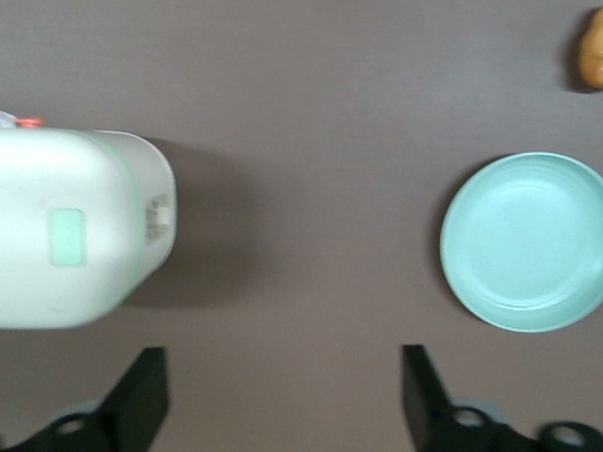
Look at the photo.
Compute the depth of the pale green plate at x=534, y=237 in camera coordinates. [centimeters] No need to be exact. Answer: The camera is 54 centimeters from the pale green plate at x=534, y=237.
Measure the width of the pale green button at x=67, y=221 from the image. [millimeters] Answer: Approximately 27 millimeters.
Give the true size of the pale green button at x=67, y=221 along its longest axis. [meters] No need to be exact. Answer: 0.04 meters.
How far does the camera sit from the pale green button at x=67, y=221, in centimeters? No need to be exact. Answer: Roughly 37 centimeters from the viewpoint.
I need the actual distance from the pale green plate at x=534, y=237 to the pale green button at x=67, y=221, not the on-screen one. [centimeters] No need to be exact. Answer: roughly 46 centimeters
